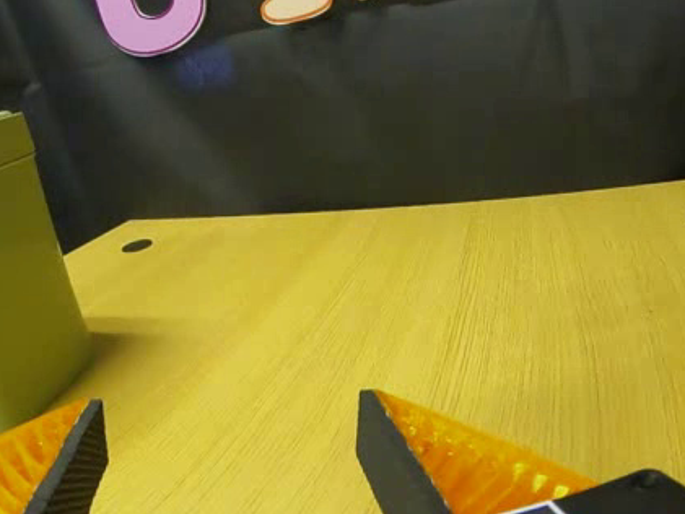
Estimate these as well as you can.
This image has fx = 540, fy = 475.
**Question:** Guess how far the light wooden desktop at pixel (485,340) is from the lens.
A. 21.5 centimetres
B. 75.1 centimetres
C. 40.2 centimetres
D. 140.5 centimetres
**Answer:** C. 40.2 centimetres

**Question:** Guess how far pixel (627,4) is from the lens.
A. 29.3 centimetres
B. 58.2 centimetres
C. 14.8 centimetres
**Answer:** B. 58.2 centimetres

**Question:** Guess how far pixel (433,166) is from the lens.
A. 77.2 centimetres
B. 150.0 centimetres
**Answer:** A. 77.2 centimetres

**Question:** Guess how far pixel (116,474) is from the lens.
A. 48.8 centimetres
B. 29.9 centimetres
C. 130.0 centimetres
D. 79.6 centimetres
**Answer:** B. 29.9 centimetres

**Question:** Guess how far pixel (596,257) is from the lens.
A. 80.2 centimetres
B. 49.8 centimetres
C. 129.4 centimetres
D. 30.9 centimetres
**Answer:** B. 49.8 centimetres

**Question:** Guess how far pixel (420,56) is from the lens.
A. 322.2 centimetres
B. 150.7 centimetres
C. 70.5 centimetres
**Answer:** C. 70.5 centimetres

